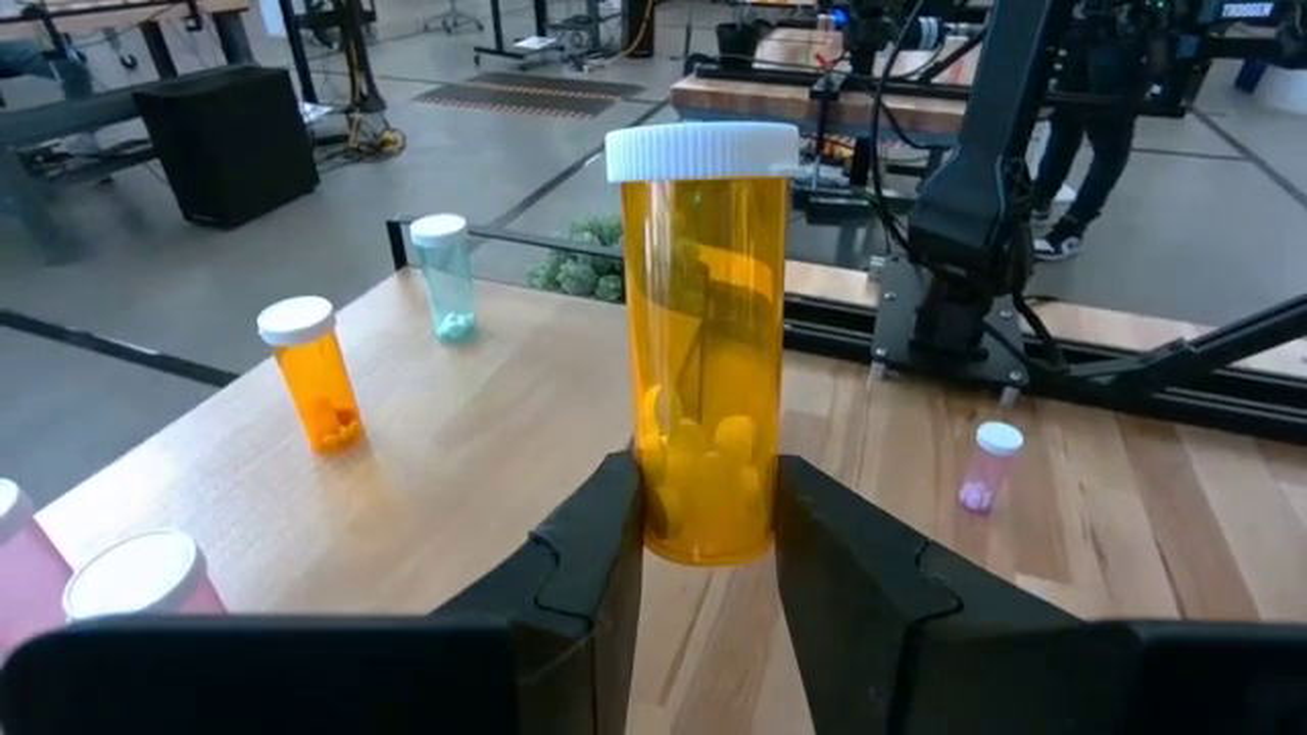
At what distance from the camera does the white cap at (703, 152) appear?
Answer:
8.3 centimeters
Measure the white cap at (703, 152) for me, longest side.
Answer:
2.5 centimeters
